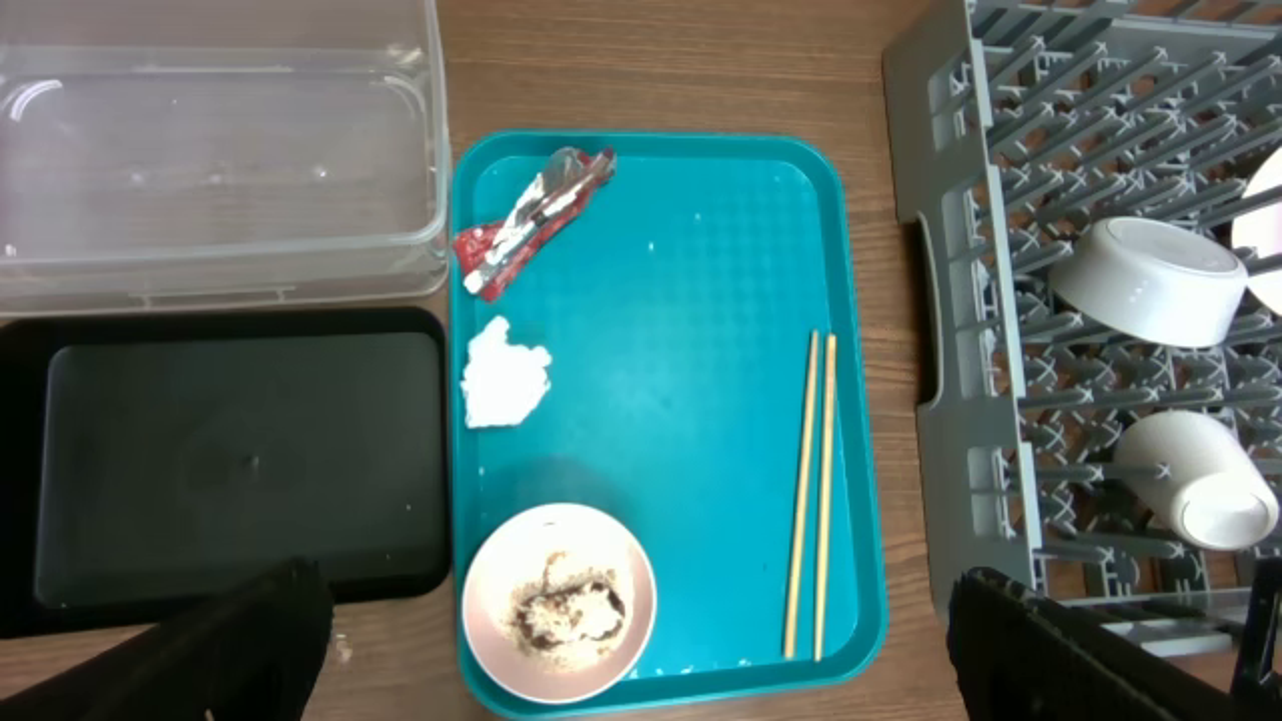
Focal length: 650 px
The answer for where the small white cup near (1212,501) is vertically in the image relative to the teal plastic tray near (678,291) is down.
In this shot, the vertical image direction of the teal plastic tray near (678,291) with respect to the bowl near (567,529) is up.
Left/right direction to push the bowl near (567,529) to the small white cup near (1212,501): right.
